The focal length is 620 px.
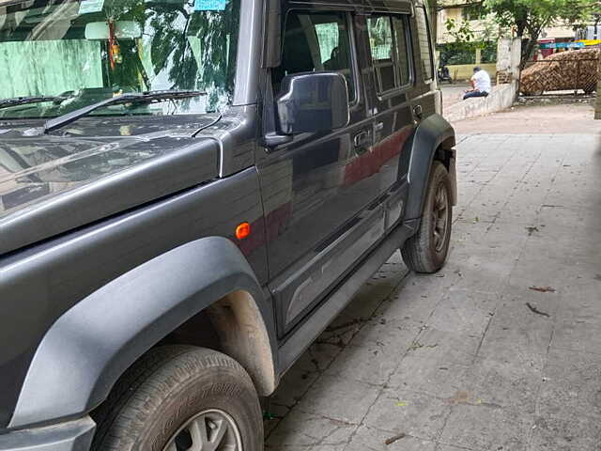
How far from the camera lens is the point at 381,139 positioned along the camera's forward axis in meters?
3.49

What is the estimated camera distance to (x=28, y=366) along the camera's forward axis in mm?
1440

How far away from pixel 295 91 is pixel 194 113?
0.38 metres

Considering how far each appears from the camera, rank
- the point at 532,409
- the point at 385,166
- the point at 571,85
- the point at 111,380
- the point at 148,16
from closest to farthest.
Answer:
1. the point at 111,380
2. the point at 148,16
3. the point at 532,409
4. the point at 385,166
5. the point at 571,85

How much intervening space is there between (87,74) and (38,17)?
471 mm

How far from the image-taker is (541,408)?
3.01 meters

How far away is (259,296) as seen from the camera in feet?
7.03

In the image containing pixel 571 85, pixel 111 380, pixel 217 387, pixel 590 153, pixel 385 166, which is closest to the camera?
pixel 111 380

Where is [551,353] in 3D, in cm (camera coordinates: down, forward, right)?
(73, 355, 144)

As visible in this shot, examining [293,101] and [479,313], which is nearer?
[293,101]

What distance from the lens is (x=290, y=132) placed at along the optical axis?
227cm

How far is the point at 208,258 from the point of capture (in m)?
1.88

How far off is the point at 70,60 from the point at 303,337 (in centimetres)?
149

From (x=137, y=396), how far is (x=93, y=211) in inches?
20.1

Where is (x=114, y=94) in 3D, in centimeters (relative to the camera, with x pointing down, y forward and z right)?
(-50, 235, -71)

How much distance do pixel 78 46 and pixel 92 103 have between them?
37cm

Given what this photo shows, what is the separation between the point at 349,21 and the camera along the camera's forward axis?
10.4 ft

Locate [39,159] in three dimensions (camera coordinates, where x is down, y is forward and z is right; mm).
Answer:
(-201, 1881, -790)

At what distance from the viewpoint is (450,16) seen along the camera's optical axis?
147ft

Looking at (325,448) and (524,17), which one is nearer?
(325,448)

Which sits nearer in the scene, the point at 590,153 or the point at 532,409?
the point at 532,409

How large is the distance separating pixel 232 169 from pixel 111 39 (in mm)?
848

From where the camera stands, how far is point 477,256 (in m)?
5.25
